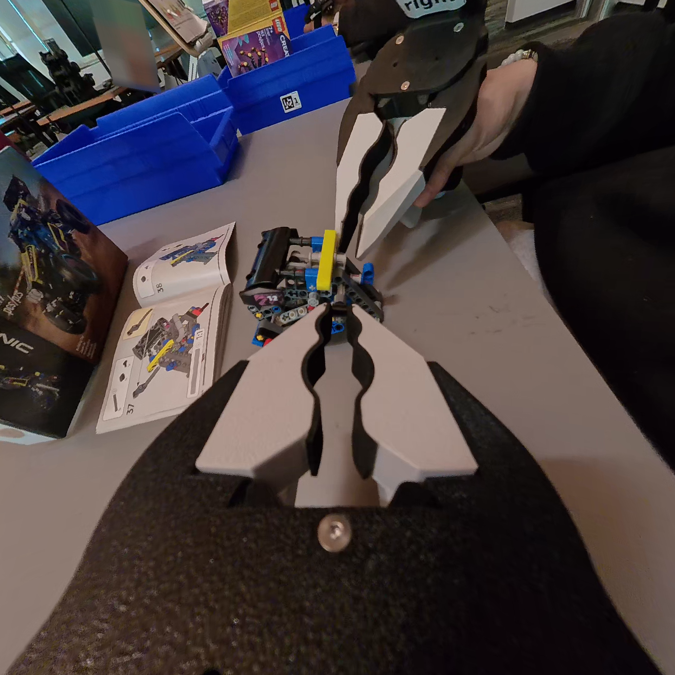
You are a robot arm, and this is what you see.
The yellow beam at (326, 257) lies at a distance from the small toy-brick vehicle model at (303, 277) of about 0.7 in.
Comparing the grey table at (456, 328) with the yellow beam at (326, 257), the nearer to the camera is the yellow beam.
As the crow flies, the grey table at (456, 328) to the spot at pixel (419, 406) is 5.3 in.
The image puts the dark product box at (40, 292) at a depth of 9.6 in.
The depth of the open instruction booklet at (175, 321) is 10.3 in.
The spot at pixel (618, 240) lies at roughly 7.3 in from the camera.
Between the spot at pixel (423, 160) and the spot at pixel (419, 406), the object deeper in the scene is the spot at pixel (423, 160).
